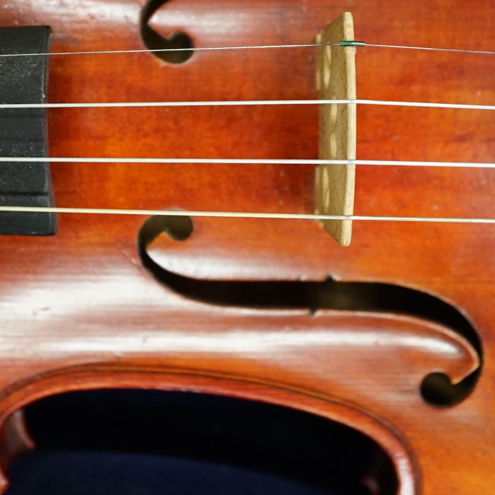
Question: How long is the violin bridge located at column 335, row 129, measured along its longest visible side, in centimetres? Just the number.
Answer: 4.1

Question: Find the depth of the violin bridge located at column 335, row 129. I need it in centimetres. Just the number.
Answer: 20.5

